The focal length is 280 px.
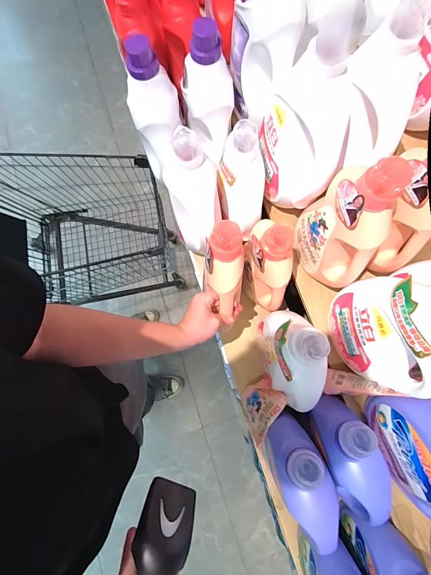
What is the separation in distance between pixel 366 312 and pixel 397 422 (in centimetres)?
19.4

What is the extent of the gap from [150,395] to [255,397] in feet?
2.610

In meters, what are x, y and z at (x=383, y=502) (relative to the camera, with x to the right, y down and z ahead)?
(0.282, 0.362, 0.478)

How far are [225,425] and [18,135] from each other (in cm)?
218.7

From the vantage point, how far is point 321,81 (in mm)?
433

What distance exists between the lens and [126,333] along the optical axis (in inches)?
18.32

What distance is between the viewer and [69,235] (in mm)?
1200

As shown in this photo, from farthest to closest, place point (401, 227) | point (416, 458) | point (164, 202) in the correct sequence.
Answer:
point (164, 202) → point (401, 227) → point (416, 458)

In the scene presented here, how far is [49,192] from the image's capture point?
3.429ft

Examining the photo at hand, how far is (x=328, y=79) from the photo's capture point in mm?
425

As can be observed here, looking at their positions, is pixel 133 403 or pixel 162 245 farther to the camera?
pixel 162 245

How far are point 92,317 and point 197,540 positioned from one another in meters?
1.574

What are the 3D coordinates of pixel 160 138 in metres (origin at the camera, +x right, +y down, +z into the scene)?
(-0.125, -0.337, 0.642)

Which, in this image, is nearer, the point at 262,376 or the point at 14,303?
the point at 14,303

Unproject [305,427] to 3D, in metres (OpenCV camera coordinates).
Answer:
(0.183, 0.284, 0.577)

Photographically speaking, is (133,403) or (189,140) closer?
(189,140)

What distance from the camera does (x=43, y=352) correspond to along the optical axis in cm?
39.0

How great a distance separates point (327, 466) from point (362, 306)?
0.297 m

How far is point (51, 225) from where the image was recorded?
1223 millimetres

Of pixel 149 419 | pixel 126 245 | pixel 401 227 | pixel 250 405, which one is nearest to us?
pixel 401 227

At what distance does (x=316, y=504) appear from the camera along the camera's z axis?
50.1cm

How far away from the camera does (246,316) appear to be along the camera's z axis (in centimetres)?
78.2

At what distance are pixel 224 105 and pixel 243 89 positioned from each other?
0.297ft
